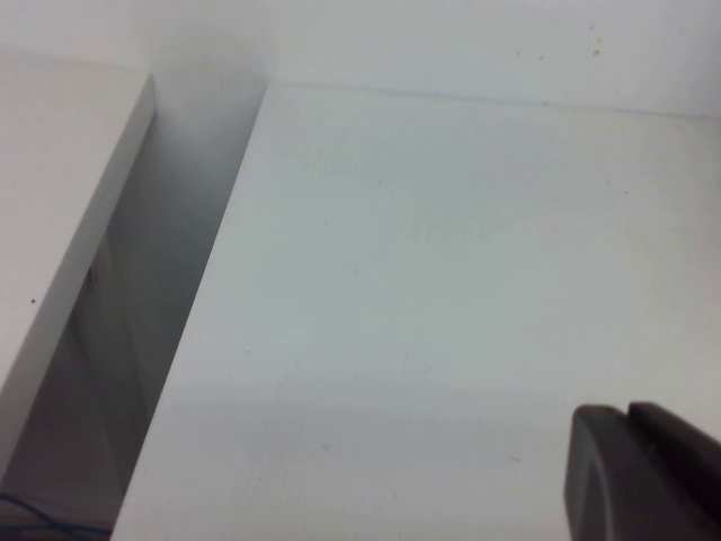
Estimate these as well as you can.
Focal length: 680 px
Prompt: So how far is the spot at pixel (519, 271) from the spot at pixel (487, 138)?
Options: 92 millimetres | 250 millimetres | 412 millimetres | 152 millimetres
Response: 152 millimetres

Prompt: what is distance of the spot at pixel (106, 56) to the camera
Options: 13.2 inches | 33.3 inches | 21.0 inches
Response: 21.0 inches

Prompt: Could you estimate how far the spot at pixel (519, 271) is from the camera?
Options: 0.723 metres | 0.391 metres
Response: 0.391 metres

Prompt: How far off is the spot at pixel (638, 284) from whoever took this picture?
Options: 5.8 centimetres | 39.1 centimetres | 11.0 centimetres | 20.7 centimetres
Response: 39.1 centimetres

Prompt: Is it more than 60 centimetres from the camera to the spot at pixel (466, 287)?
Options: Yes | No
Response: No

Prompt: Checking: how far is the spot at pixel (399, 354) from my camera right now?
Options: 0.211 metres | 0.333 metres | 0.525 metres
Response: 0.333 metres

